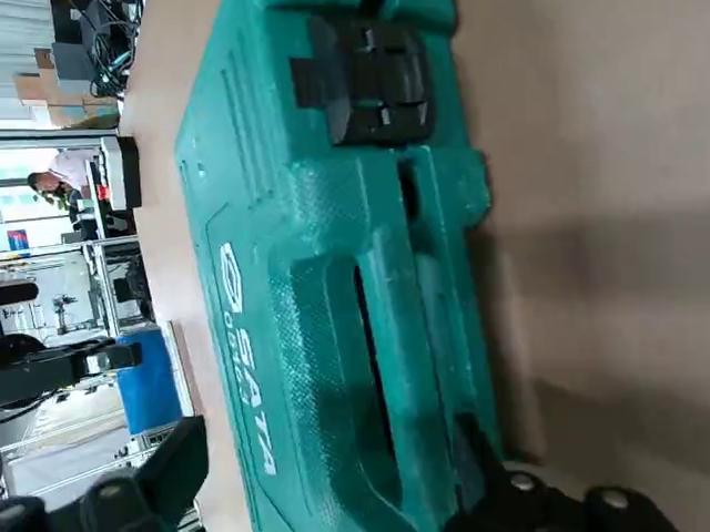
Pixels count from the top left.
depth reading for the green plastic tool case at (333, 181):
5.8 inches.
